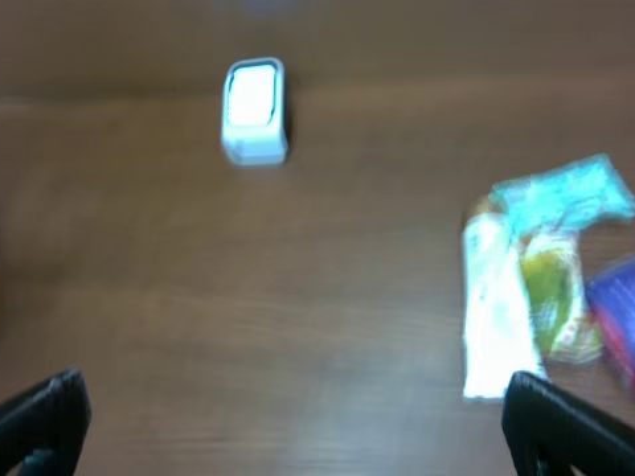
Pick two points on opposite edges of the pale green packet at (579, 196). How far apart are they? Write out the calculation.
True span ≈ 13.1 cm
Edges: (507, 217), (623, 184)
Apparent span = √((623 - 507)² + (217 - 184)²) = 121 px
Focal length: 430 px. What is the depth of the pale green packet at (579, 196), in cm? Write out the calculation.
Distance = focal length · true span / apparent span = 430 · 13.1 / 121 = 46.6 cm
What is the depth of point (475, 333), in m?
0.451
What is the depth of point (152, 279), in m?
0.615
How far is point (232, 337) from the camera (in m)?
0.545
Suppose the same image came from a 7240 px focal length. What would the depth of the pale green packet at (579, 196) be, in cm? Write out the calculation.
Distance = focal length · true span / apparent span = 7240 · 13.1 / 121 = 783.8 cm
